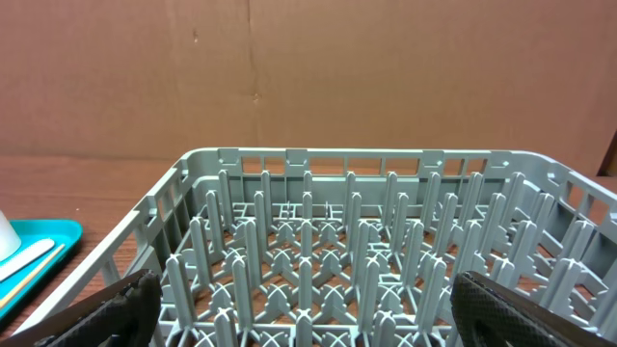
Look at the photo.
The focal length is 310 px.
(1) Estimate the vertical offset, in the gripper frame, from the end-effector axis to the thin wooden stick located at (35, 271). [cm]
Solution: Down 17.4cm.
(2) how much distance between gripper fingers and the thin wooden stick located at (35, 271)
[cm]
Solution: 40.2cm.
